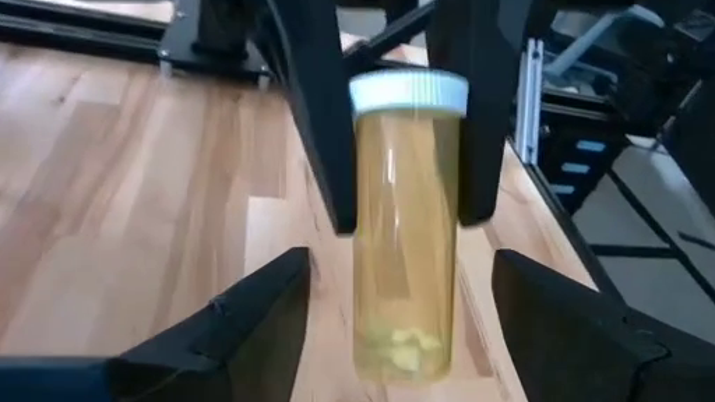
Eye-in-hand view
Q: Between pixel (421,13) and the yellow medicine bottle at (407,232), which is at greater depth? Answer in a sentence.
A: Of pixel (421,13) and the yellow medicine bottle at (407,232), the more remote from the camera is pixel (421,13).
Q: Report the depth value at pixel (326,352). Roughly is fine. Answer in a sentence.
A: Along the camera's viewing axis, pixel (326,352) is 12 inches out.
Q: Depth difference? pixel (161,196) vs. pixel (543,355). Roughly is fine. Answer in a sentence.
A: Seen from the camera, pixel (161,196) lies further off than pixel (543,355) by about 11 inches.
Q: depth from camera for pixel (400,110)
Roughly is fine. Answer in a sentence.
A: From the lens, pixel (400,110) is about 4 inches away.
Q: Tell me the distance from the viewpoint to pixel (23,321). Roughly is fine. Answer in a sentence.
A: Pixel (23,321) is at a depth of 11 inches.
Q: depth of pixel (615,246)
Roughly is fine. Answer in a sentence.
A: The estimated depth of pixel (615,246) from the camera is 70 inches.
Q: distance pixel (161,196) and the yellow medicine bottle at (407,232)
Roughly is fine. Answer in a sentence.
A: The actual distance between pixel (161,196) and the yellow medicine bottle at (407,232) is close to 13 inches.
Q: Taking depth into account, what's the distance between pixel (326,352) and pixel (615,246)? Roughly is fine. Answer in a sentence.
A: The distance separating pixel (326,352) and pixel (615,246) is roughly 72 inches.
